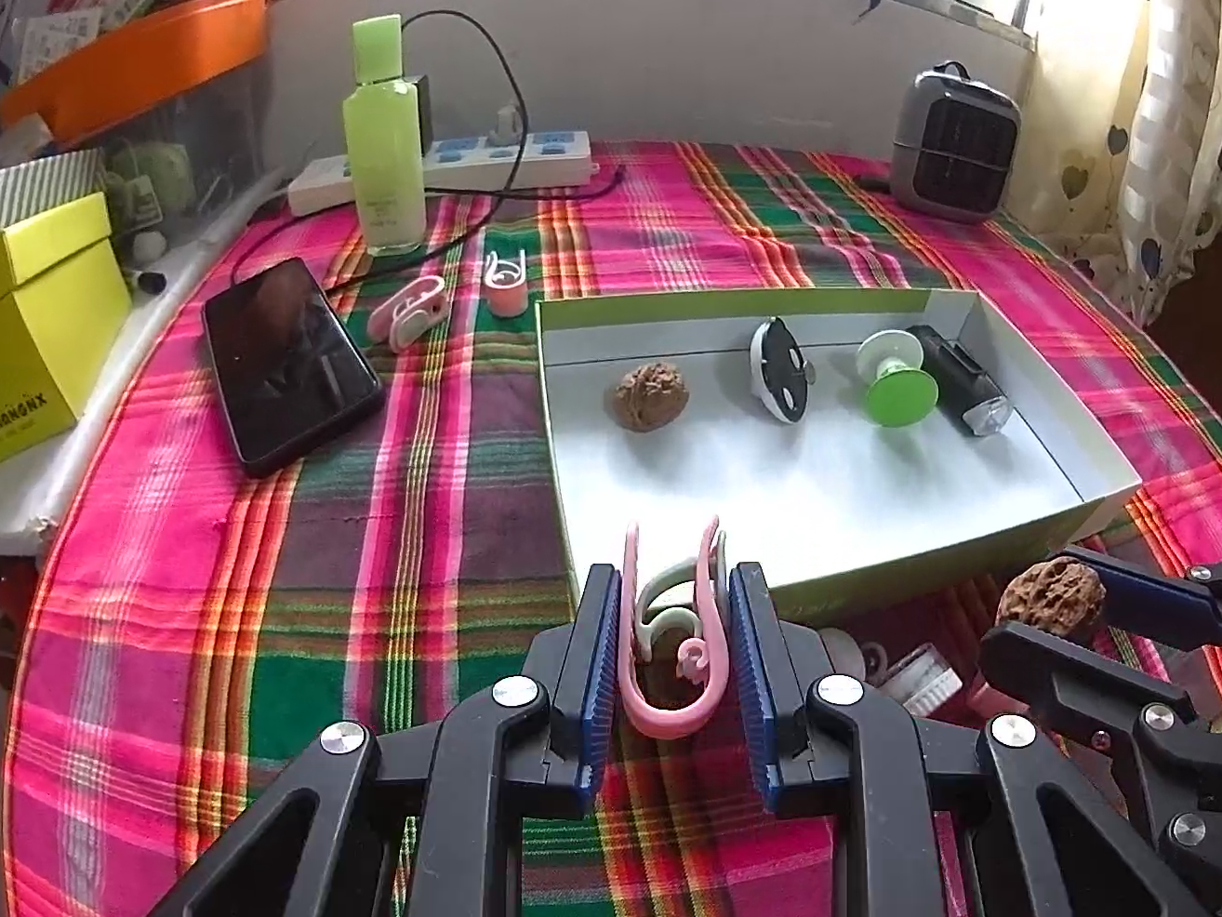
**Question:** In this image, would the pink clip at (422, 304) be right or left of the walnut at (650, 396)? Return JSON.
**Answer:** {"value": "left"}

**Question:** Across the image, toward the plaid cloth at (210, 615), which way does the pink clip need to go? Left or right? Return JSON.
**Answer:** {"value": "left"}

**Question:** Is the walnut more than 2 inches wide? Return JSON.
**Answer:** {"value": false}

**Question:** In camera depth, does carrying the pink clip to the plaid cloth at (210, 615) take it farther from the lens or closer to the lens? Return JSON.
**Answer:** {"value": "closer"}

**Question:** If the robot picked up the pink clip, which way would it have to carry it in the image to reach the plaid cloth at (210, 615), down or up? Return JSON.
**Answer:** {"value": "down"}

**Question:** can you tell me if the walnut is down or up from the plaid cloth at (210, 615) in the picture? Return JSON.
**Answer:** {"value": "up"}

